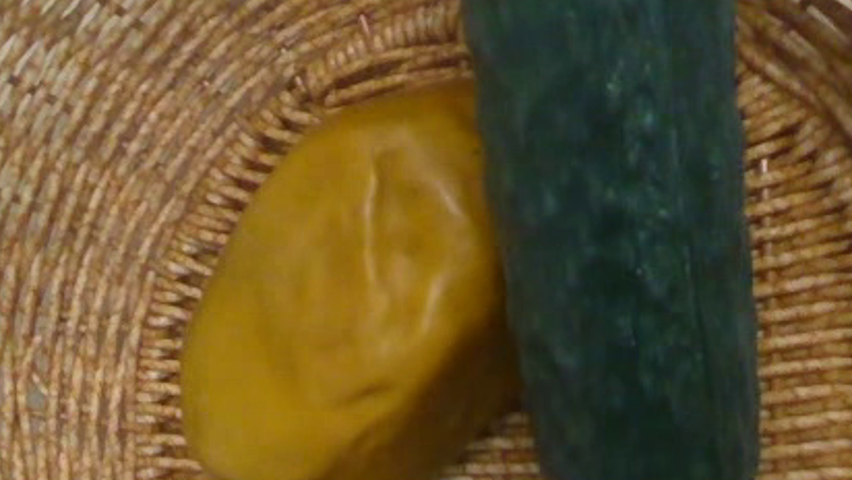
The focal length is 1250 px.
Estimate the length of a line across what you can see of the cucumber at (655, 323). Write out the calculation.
True size: about 3.4 cm
Endpoints: (516, 332), (753, 318)
Size in pixels = sqrt((753 - 516)^2 + (332 - 318)^2) = 237 px
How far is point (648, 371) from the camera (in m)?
0.17
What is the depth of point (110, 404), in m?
0.29
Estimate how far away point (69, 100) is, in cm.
26.6
